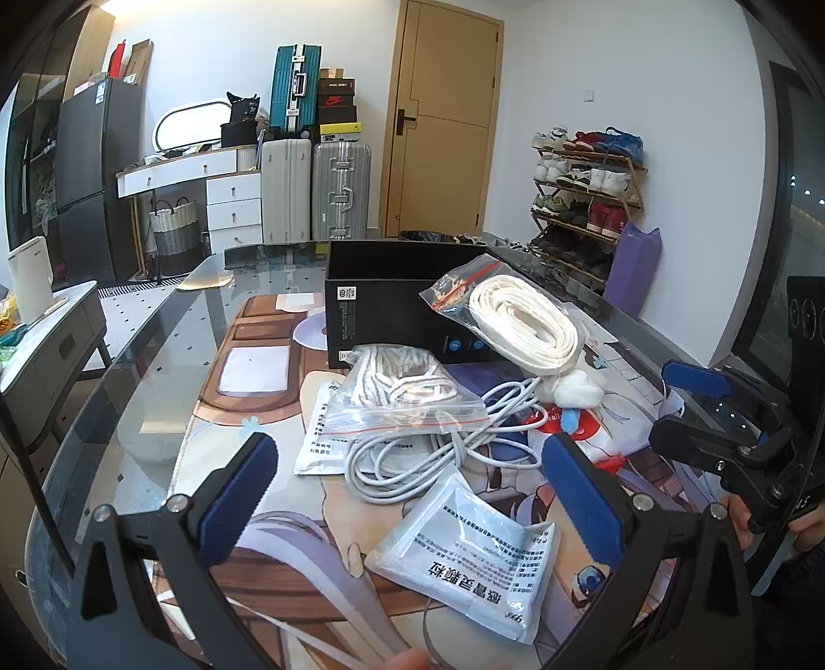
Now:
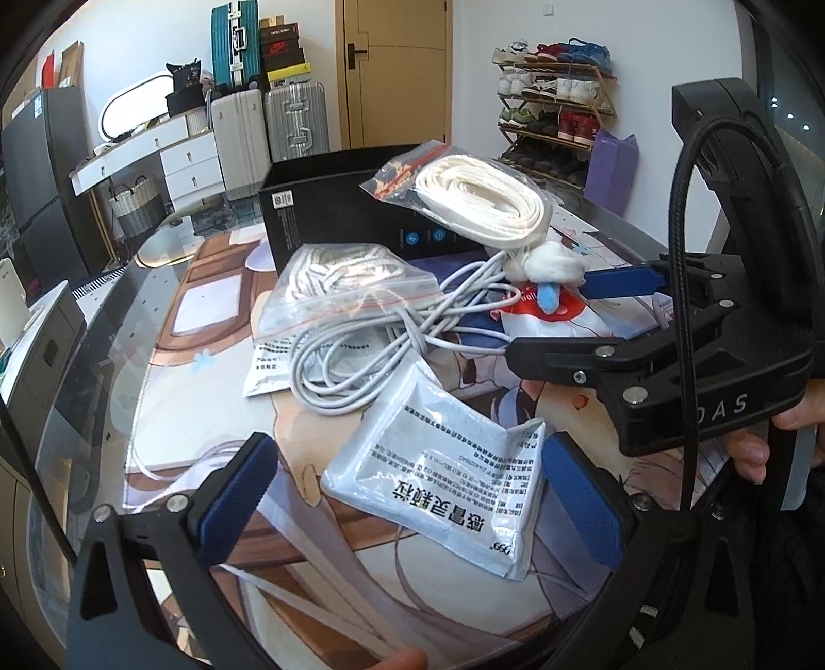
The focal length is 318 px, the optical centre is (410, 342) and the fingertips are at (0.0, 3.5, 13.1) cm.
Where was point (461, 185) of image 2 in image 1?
[509, 309]
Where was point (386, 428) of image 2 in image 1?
[426, 521]
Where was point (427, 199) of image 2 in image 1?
[479, 319]
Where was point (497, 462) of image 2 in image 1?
[514, 552]
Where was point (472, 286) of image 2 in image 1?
[511, 410]
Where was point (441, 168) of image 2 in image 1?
[493, 289]
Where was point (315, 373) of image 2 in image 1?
[366, 466]
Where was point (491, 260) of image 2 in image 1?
[527, 385]
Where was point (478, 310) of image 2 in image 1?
[512, 430]
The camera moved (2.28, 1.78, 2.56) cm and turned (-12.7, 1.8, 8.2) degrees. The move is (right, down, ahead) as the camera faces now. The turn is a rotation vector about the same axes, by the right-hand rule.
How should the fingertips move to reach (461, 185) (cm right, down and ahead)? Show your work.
Match in image 1: (509, 309)
Lens distortion: too large to triangulate
Estimated depth ≈ 16.9 cm
Right of the camera ≈ 3.0 cm
Down from the camera ≈ -9.3 cm
From the fingertips = (right, down, depth) - fingertips = (3.0, -9.3, 16.9) - (0.0, 3.5, 13.1) = (3.0, -12.8, 3.8) cm
Is that point where the fingertips would close? no
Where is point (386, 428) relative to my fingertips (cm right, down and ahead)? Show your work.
Match in image 1: (426, 521)
Lens distortion: too large to triangulate
Estimated depth ≈ 11.9 cm
Right of the camera = (x - centre x) · depth / focal length = (386 - 410) · 11.9 / 318 = -0.9 cm
Down from the camera = (y - centre y) · depth / focal length = (428 - 342) · 11.9 / 318 = 3.2 cm
From the fingertips = (right, down, depth) - fingertips = (-0.9, 3.2, 11.9) - (0.0, 3.5, 13.1) = (-0.9, -0.3, -1.2) cm
Is that point where the fingertips would close? yes
